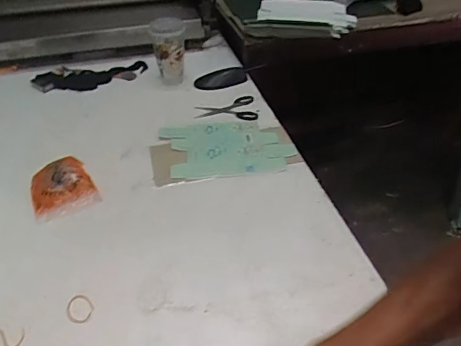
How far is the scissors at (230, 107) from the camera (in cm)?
97.1
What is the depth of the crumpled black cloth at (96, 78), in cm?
113.5
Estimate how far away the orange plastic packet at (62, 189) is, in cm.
74.2
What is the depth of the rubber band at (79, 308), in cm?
57.6
